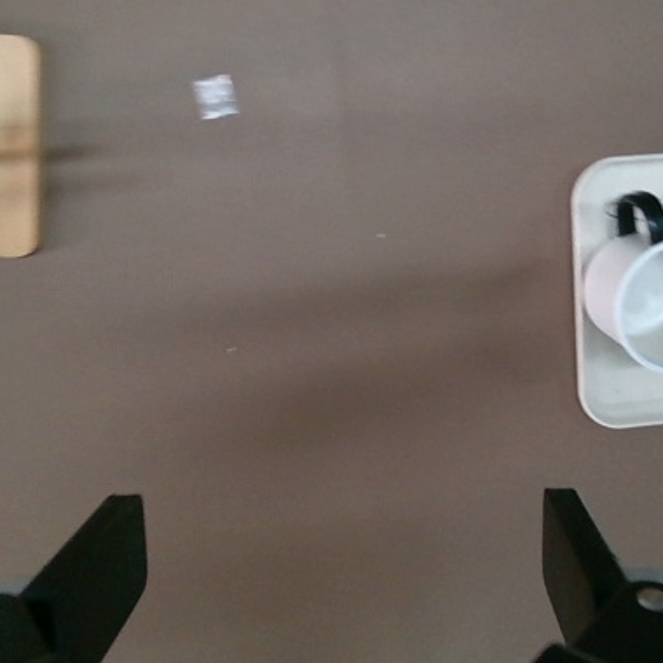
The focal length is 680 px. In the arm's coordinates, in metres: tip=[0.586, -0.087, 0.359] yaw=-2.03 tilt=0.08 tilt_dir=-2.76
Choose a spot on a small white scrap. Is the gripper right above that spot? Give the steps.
Small white scrap: pixel (217, 100)
Where the gripper would land: (348, 264)
Error right in the image: about -0.095 m
Error up in the image: about 0.127 m
Image right, in the arm's axes = (cos(yaw), sin(yaw)) = (cos(-2.03), sin(-2.03)) = (-0.443, -0.896)
Image up, in the arm's axes = (-sin(yaw), cos(yaw)) = (0.896, -0.443)
Move = error right * image right + error up * image up = -0.095 * (-0.443, -0.896) + 0.127 * (0.896, -0.443) = (0.156, 0.029) m
New position = tip + move = (0.586, -0.087) + (0.156, 0.029) = (0.742, -0.058) m
Length of the move = sqrt(0.156^2 + 0.029^2) = 0.159 m
Lined up (within 0.02 m)? 0.159 >= 0.02, so no
